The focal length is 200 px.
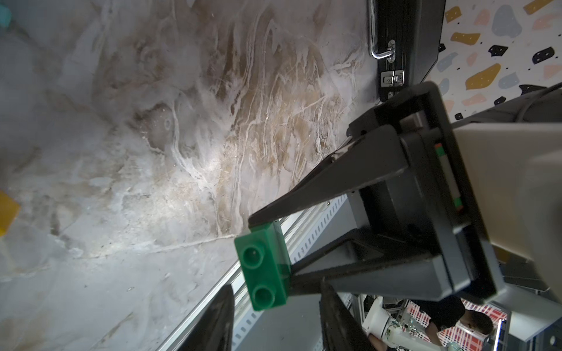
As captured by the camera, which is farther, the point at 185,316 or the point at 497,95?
the point at 497,95

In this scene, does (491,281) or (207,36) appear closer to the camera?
(491,281)

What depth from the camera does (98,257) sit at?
16.1 cm

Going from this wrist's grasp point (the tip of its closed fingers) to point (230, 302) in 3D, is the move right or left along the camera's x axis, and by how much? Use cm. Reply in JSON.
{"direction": "left", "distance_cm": 2.1}

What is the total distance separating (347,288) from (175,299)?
0.661ft

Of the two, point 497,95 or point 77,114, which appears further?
point 497,95

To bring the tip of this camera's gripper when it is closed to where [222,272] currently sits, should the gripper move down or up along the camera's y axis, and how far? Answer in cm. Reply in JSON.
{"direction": "down", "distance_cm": 5.7}

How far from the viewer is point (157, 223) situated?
7.33 inches

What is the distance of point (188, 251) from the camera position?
21.6 cm

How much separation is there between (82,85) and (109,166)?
0.176ft

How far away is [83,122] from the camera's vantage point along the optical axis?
13.7 cm

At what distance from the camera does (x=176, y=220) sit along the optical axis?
19.8cm

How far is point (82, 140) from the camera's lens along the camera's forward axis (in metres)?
0.139

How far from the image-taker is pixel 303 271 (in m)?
0.126

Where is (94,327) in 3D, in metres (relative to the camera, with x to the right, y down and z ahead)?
(-0.159, 0.118, 0.171)

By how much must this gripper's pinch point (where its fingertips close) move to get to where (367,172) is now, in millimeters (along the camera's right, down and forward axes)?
(42, -55, -2)

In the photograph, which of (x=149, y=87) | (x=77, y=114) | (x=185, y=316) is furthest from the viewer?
(x=185, y=316)

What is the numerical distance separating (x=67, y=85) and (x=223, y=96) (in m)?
0.111

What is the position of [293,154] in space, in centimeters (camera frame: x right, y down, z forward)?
(2.4, -4.0, 29.4)

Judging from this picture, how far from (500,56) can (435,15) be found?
0.190 m

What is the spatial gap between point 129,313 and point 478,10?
2.513 feet

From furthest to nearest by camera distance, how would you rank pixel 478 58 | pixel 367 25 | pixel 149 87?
pixel 478 58 > pixel 367 25 > pixel 149 87

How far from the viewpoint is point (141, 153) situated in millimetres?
165

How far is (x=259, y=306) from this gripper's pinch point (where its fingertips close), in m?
0.014

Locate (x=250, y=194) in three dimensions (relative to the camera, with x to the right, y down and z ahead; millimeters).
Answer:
(-36, 15, 255)

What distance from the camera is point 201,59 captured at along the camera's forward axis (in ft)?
0.585

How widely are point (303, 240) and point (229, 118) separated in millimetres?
251
